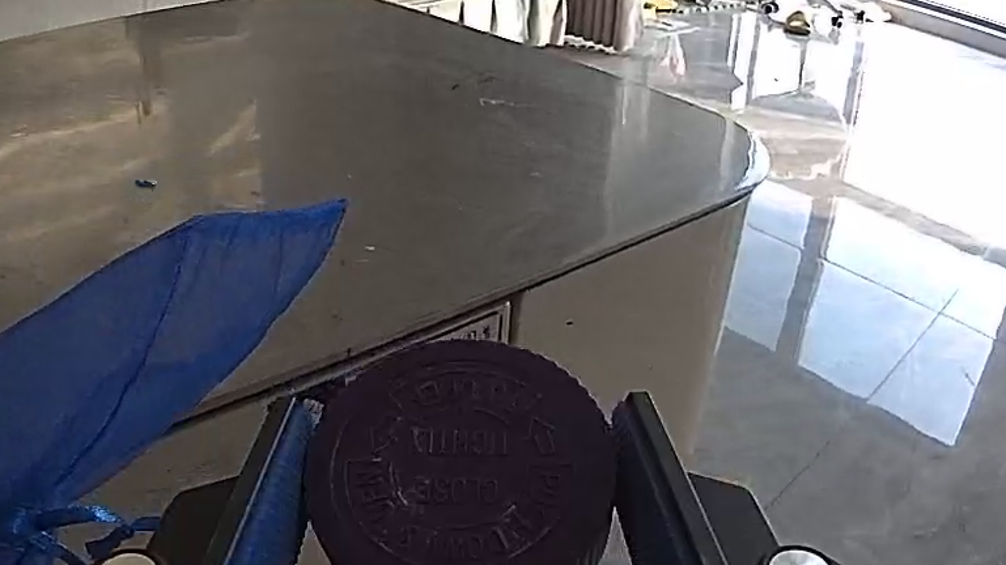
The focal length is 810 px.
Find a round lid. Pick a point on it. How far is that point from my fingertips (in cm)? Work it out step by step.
Where the fingertips would meet: at (473, 448), depth ≈ 12.9 cm
Round lid: at (462, 466), depth ≈ 10.1 cm
Forward = object depth - fingertip depth = 10.1 - 12.9 = -2.8 cm
Right of the fingertips ≈ -0.2 cm
Down from the fingertips ≈ -0.5 cm
Total distance = sqrt(forward^2 + right^2 + down^2) = sqrt((-2.8)^2 + (-0.2)^2 + (-0.5)^2) = 2.9 cm
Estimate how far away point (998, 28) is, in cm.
291.6
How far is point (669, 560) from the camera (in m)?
0.079
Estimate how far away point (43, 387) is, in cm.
12.6
